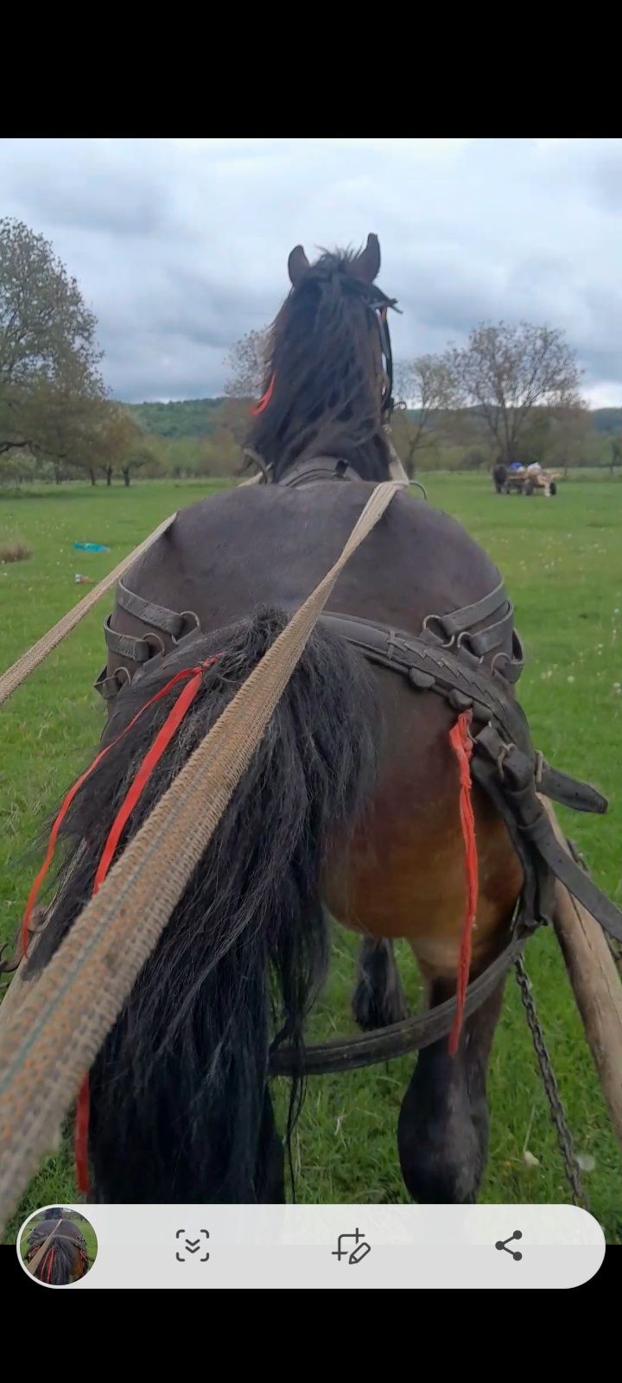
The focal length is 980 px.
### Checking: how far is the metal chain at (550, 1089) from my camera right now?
Approximately 1.686 meters.

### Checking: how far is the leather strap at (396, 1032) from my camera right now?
Approximately 1.588 meters.

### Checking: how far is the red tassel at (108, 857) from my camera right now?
Approximately 1.127 meters.

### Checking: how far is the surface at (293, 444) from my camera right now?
Approximately 2.035 meters.

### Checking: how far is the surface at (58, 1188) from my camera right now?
Approximately 2.088 meters.

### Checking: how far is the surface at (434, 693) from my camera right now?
Approximately 1.500 meters.

